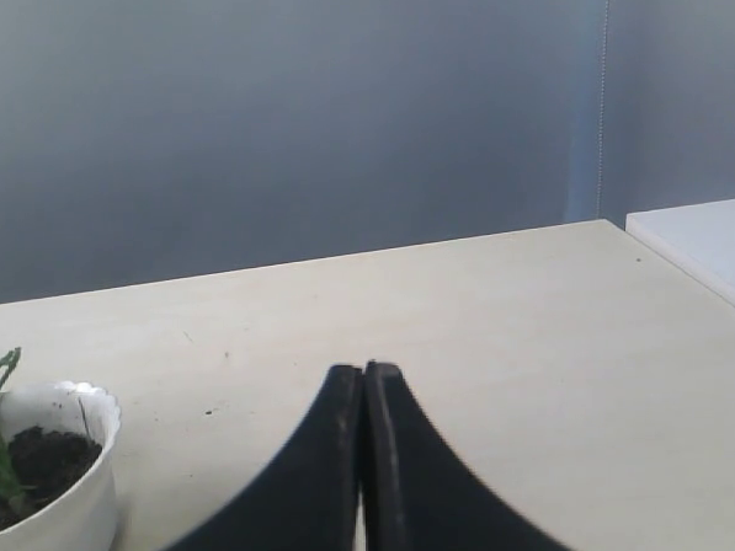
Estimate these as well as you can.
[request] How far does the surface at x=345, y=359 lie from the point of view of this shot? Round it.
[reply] 21 inches
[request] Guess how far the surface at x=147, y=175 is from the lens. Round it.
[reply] 37 inches
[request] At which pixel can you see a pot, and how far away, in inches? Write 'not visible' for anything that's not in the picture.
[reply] x=67, y=517, 12 inches
